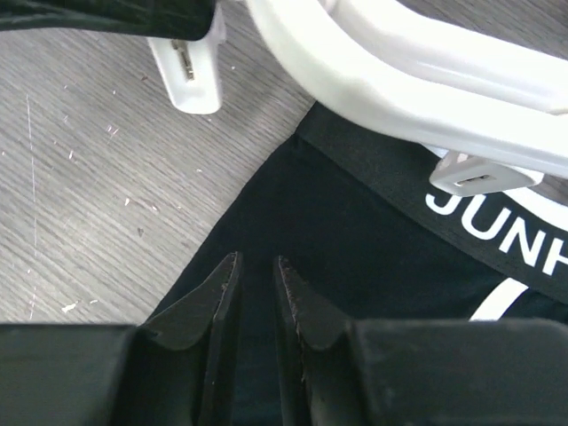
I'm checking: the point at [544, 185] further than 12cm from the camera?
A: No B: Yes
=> B
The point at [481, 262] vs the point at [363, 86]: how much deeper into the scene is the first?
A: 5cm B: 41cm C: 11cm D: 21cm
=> C
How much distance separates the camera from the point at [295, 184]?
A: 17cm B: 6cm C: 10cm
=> A
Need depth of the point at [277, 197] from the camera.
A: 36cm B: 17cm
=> B
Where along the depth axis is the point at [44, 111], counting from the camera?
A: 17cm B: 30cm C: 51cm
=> A
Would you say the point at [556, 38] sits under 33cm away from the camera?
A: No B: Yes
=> B
